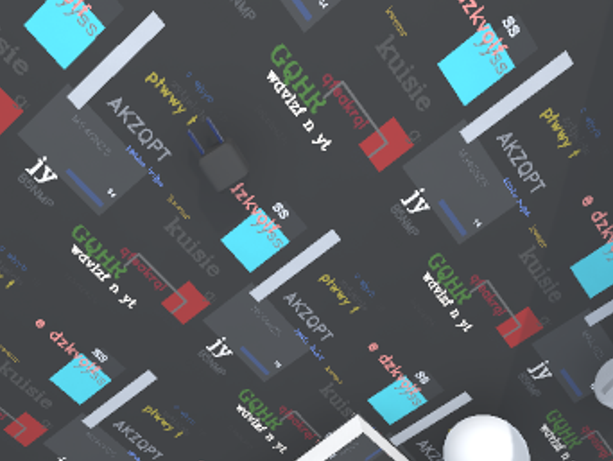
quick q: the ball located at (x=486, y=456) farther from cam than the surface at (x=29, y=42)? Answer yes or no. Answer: yes
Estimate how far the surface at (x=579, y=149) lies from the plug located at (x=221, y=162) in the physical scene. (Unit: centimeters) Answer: About 21.5 cm apart.
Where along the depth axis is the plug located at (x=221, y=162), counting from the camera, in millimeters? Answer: Looks like 344 mm.
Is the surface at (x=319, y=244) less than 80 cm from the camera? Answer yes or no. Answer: yes
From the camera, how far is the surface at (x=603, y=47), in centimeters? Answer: Looks like 37.1 cm.
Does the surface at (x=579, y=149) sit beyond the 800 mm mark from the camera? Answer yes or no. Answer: no
